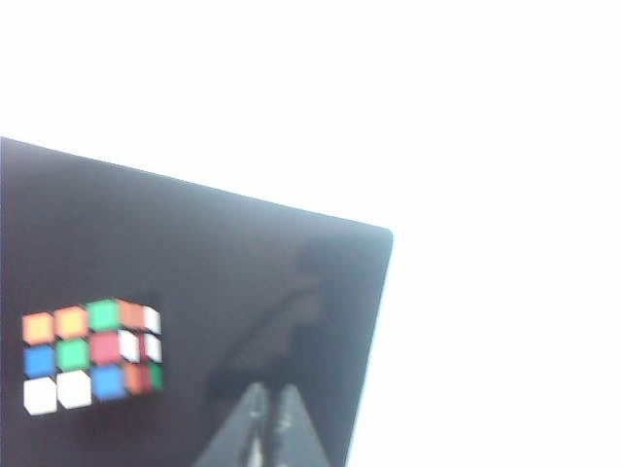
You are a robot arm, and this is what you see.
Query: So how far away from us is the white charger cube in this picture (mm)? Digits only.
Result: White charger cube not visible.
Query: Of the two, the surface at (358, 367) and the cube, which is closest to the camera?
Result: cube
